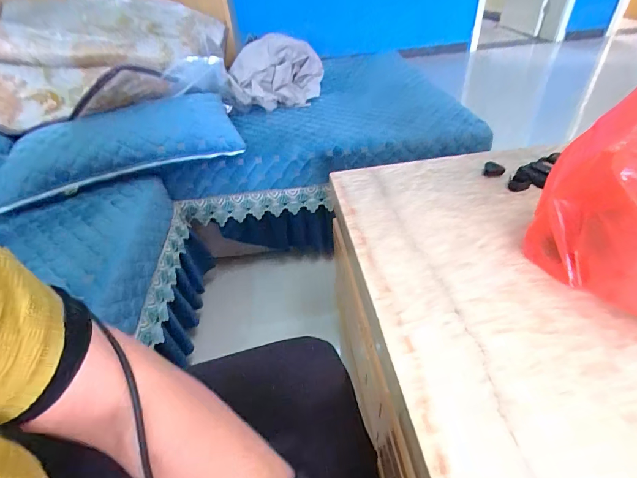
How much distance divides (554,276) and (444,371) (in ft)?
0.744

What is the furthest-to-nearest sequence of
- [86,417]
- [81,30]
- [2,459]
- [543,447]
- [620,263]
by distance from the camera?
[81,30] → [620,263] → [543,447] → [86,417] → [2,459]

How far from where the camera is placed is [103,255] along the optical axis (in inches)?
27.59

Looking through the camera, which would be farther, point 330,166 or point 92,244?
point 330,166

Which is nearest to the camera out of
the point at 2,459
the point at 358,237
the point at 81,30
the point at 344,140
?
the point at 2,459

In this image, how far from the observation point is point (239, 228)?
3.394 ft

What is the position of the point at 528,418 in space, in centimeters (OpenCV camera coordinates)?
(21.0, 18.0, 34.3)

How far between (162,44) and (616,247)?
1379 mm

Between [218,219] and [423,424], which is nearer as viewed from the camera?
[423,424]

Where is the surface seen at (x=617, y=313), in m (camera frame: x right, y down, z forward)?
(0.369, 0.092, 0.422)

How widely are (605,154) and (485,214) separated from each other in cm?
23.6

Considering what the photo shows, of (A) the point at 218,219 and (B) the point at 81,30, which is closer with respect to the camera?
(A) the point at 218,219

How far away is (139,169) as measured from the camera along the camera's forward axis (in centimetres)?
83.5

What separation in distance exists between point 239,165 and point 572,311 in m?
0.784

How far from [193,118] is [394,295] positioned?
0.702 m

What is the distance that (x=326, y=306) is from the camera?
123.8 centimetres

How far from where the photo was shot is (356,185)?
70.6cm

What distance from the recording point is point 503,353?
1.304 ft

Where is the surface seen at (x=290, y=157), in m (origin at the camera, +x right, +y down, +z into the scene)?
(-0.078, -0.227, 0.957)

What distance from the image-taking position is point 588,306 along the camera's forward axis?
1.428ft

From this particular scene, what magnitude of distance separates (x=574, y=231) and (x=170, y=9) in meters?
1.637

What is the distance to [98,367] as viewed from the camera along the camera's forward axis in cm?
23.2

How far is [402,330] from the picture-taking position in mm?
434
